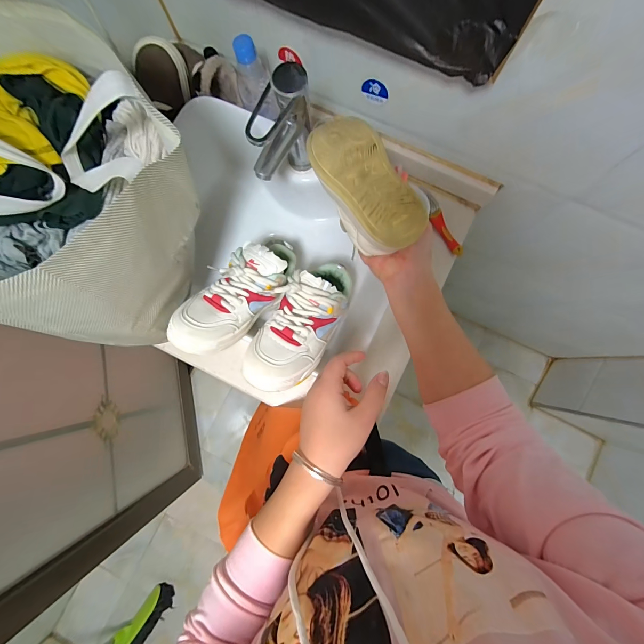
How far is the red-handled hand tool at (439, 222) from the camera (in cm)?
65.0
